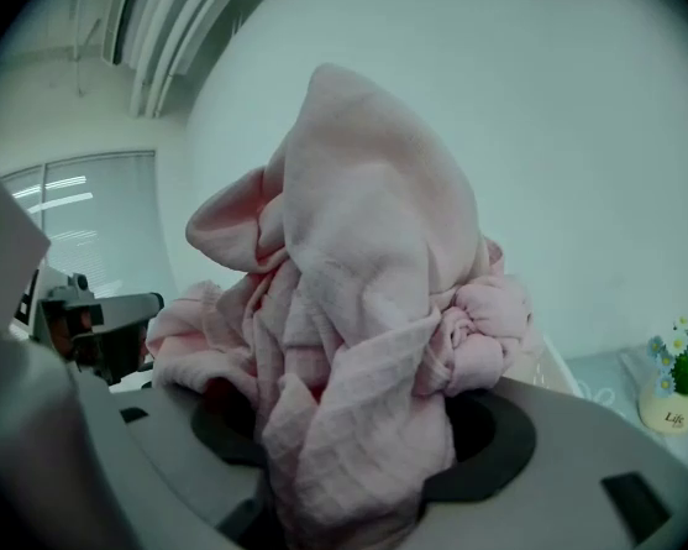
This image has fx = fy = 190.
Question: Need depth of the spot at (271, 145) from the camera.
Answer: 23.9 in

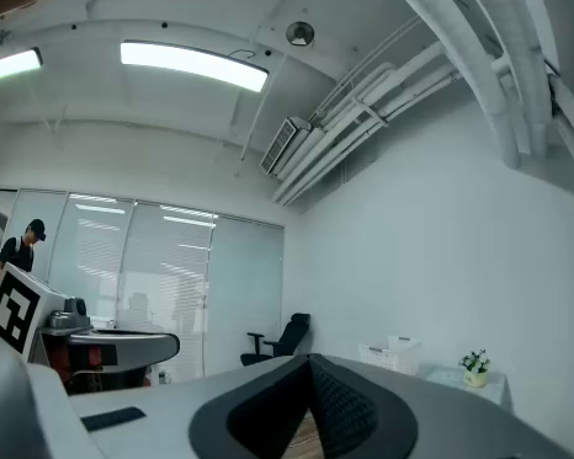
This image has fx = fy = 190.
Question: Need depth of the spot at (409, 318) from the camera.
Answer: 45.1 in

